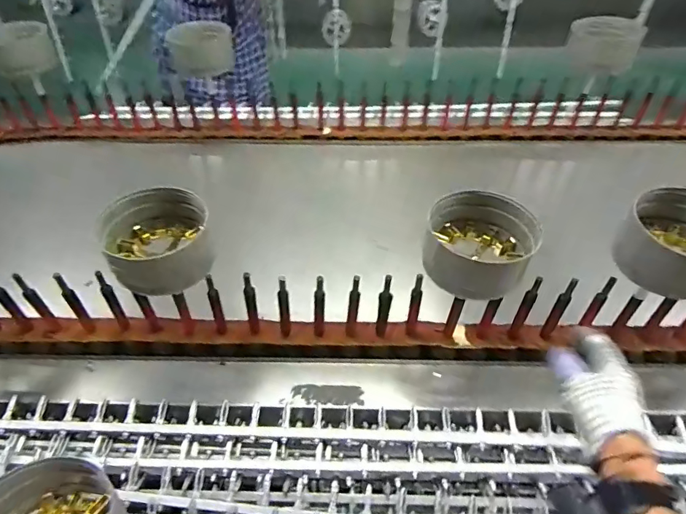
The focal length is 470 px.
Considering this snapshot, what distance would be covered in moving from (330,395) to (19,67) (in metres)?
1.044

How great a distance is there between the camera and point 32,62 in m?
1.112

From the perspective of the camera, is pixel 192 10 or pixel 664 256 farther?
pixel 192 10

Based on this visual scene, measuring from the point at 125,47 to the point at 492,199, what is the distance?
6.017 feet

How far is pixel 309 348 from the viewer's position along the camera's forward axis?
2.480ft

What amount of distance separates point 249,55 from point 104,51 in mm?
892

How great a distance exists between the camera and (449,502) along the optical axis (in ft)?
2.000

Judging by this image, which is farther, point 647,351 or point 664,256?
point 647,351

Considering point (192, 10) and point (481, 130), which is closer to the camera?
point (481, 130)

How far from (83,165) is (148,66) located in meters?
1.047

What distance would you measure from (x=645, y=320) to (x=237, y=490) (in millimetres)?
657

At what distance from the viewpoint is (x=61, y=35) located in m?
2.260

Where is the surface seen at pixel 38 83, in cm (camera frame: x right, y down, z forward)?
(-72.8, -41.0, 115.5)

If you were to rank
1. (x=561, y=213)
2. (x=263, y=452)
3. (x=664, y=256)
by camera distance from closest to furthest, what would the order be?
1. (x=664, y=256)
2. (x=263, y=452)
3. (x=561, y=213)

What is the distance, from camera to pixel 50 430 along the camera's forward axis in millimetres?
653

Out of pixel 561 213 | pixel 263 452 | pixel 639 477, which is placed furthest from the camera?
pixel 561 213

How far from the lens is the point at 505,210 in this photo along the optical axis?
2.046 feet

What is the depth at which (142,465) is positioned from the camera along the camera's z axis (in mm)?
623

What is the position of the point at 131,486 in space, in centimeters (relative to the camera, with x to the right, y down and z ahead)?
(-29.3, 31.9, 60.8)

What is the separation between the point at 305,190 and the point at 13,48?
722 mm

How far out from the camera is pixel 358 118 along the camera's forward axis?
1.213 m

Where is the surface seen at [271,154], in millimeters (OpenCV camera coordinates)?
(-189, -263, 1264)

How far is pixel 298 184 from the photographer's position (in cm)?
127.8
